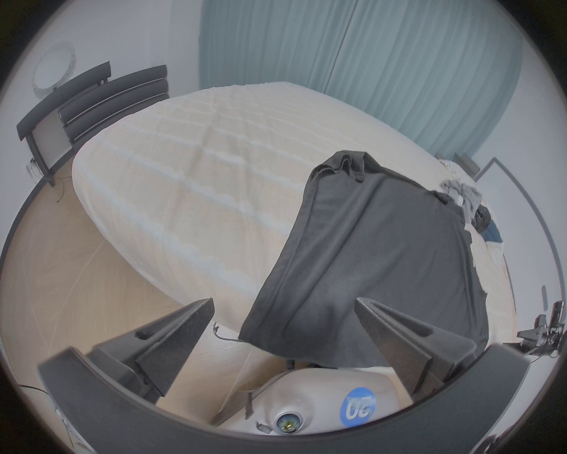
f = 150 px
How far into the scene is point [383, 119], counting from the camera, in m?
Around 1.091 meters.

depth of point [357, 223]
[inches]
Around 7.8 inches.

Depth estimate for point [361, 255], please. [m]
Looks like 0.171 meters.

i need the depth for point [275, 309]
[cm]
12.7 centimeters from the camera.

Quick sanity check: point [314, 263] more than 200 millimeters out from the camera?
No.

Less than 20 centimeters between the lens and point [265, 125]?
No.

